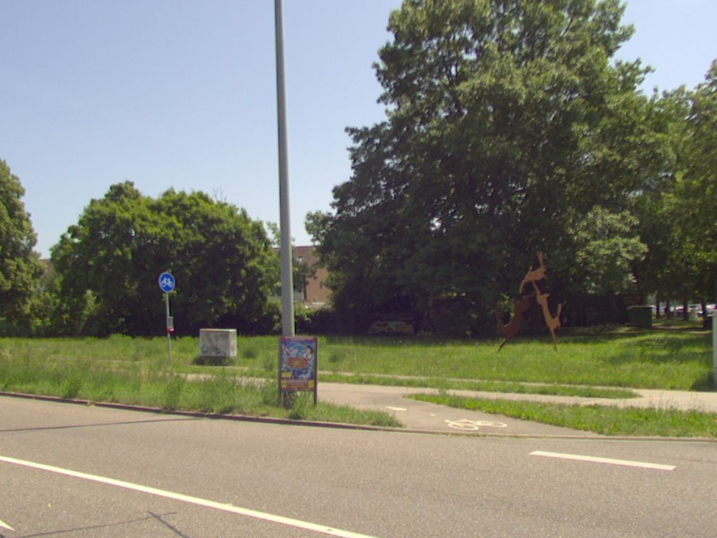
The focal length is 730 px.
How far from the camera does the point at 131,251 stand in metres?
44.6

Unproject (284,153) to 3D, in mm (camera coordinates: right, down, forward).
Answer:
(-1238, -1854, 12219)

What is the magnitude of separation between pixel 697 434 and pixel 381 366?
42.0ft

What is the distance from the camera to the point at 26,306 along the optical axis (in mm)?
57240

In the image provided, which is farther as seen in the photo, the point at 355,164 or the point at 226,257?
the point at 226,257

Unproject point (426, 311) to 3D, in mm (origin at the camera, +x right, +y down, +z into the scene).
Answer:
(4977, 3110, 54617)

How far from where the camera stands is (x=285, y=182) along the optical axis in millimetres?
12136

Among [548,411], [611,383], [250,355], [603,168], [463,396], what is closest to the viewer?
[548,411]

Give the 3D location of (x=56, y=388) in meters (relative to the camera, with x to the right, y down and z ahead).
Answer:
(-6.51, 2.48, 15.23)

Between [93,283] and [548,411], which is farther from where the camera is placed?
[93,283]

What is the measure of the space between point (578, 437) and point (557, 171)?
3444cm

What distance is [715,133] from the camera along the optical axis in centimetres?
2232

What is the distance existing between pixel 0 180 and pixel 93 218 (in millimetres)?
11717

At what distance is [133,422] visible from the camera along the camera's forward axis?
1101 cm

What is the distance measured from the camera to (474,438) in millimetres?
9570

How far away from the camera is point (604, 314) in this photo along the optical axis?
57.3 metres

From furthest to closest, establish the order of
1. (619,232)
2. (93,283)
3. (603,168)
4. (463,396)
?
(93,283) → (603,168) → (619,232) → (463,396)

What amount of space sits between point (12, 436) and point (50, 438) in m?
0.62

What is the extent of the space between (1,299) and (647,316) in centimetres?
4910

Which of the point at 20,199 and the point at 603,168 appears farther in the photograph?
the point at 20,199

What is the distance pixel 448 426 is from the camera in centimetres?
1017

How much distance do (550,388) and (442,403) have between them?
355 cm

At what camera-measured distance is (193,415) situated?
459 inches
